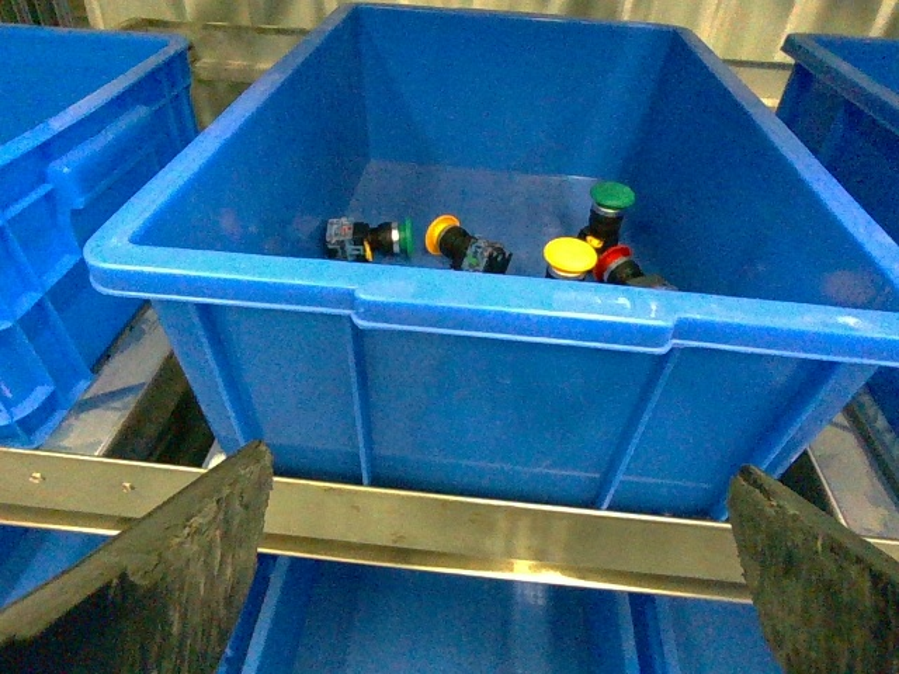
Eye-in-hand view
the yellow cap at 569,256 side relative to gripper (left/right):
Right.
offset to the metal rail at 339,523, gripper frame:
Left by 0.071m; down by 0.178m; forward by 0.148m.
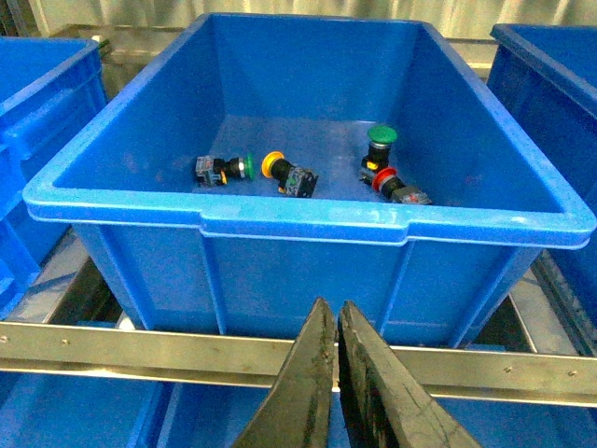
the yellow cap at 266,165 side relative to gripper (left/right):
Left.
